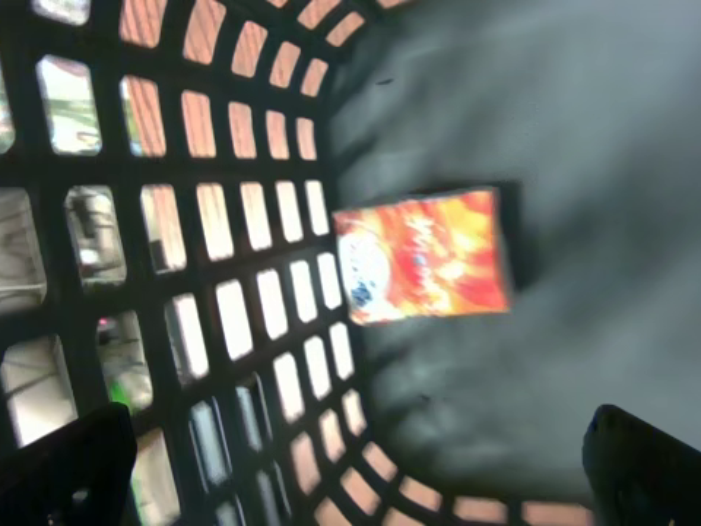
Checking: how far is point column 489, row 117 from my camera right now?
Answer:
It's roughly 213 mm from the lens.
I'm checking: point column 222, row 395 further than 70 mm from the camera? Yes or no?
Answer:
Yes
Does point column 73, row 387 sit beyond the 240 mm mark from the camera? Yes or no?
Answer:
No
